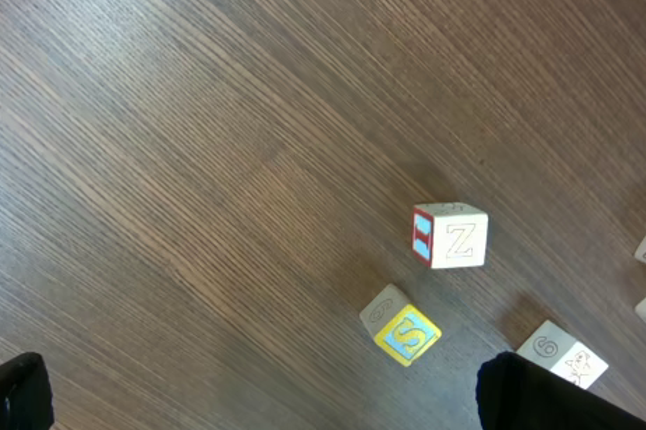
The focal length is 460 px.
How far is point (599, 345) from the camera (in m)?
0.303
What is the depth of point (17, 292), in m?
0.262
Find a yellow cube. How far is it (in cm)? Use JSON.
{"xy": [403, 330], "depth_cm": 25.3}
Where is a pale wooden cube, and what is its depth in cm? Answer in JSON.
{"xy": [553, 348], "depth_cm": 27.6}
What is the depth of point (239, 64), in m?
0.243
